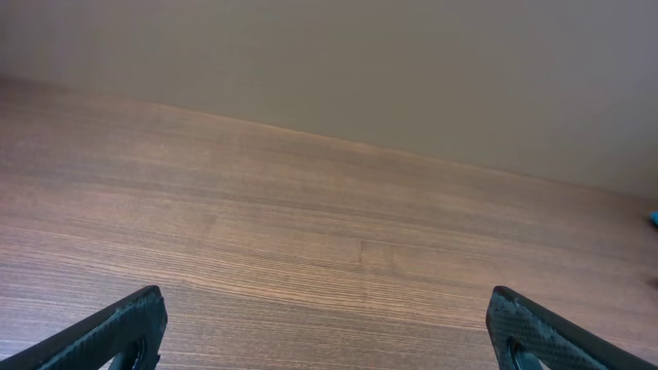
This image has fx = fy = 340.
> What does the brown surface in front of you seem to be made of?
It seems to be wood, or something with a wood-grain finish.
> Quick one: the spot at pixel (38,283) or the plain wall at (412,62), which is farther out from the camera?
The plain wall at (412,62).
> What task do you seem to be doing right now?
No clear task; the gripper is open and empty
> I'd like to know the distance between the plain wall at (412,62) and the spot at pixel (117,275). No need to be exact.
Around 49 cm.
> What distance is the spot at pixel (444,280) from the camera at? No need to be exact.
Around 35 cm.
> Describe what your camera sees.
A mostly bare brown wood-grain surface stretches out beneath a plain greyish wall, with two dark gripper fingers at the bottom corners and a bit of something blue at the right edge.
> What's the depth of the spot at pixel (516,110) in this frame? No need to be exact.
Around 58 cm.
